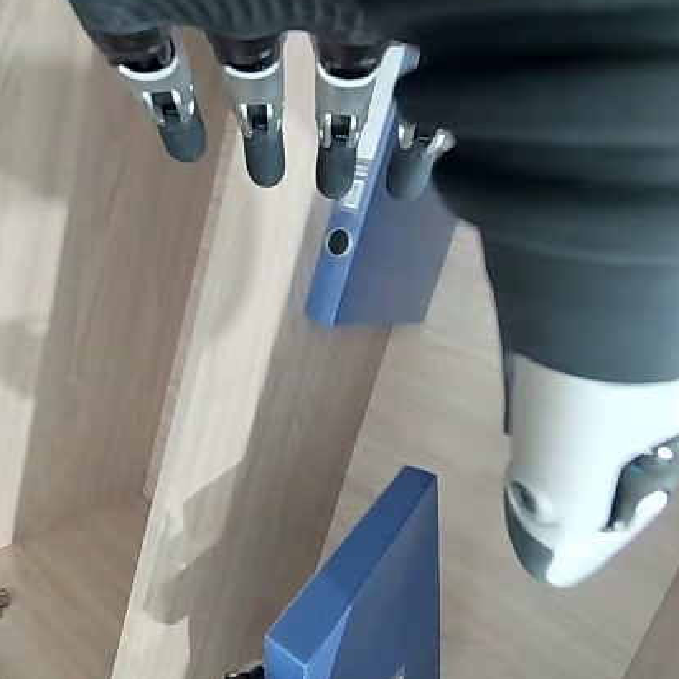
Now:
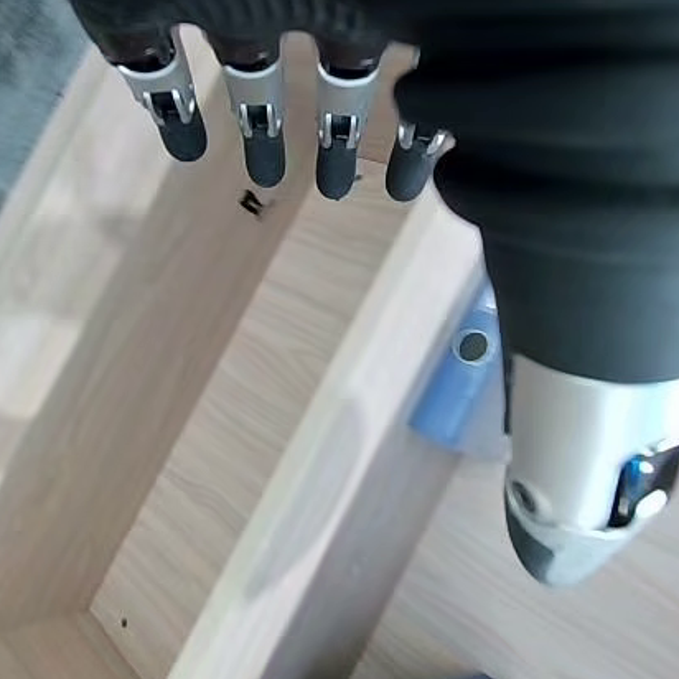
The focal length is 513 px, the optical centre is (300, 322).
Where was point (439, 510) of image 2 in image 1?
[383, 369]
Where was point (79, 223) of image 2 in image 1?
[20, 191]
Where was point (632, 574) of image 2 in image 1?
hidden
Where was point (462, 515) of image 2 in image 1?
[401, 370]
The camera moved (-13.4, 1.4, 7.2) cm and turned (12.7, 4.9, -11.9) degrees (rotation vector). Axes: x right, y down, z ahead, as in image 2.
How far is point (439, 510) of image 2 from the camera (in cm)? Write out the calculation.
Match in image 1: (383, 369)
Lens distortion: small
Without the rotation = (383, 369) rotated by (-12.7, -4.9, 11.9) degrees = (318, 499)
Shift in x = 318 − 439 = -121 px
Pixels from centre = 318 − 300 = 18 px
Depth = (focal length × move right − pixels from centre × move ahead) ÷ shift = (513 × (-13.4) − 18 × 7.2) ÷ (-121) = (-6874.2 − 129.6) ÷ (-121) = -7003.8 ÷ (-121) = 57.9 cm
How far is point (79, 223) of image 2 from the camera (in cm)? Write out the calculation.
Match in image 1: (20, 191)
Lens distortion: small
Without the rotation = (20, 191) rotated by (-12.7, -4.9, 11.9) degrees = (-3, 244)
Shift in x = -3 − 79 = -82 px
Pixels from centre = -3 − 300 = -303 px
Depth = (focal length × move right − pixels from centre × move ahead) ÷ shift = (513 × (-13.4) − (-303) × 7.2) ÷ (-82) = (-6874.2 − (-2181.6)) ÷ (-82) = -4692.6 ÷ (-82) = 57.2 cm
